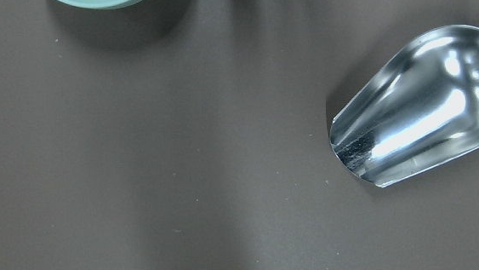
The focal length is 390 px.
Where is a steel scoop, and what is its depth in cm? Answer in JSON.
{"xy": [442, 99], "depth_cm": 30.6}
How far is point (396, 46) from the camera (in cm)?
33.6
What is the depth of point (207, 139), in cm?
34.2
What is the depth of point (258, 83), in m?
0.34
